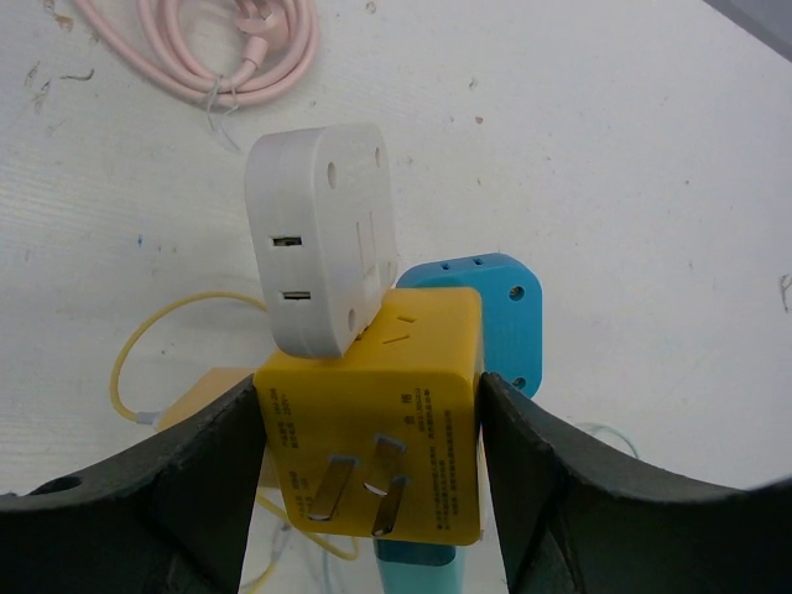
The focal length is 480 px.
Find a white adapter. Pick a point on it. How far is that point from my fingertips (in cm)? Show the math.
Where the fingertips would meet: pixel (377, 380), depth ≈ 14.8 cm
White adapter: pixel (317, 185), depth ≈ 10.2 cm
Ahead = object depth − fingertip depth = 10.2 − 14.8 = -4.6 cm
Right of the fingertips ≈ -1.0 cm
Down from the fingertips ≈ -4.9 cm
Distance = √(ahead² + right² + down²) = √((-4.6)² + (-1.0)² + (-4.9)²) = 6.8 cm
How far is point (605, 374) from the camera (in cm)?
42.4
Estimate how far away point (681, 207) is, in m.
0.47
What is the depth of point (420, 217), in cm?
34.2
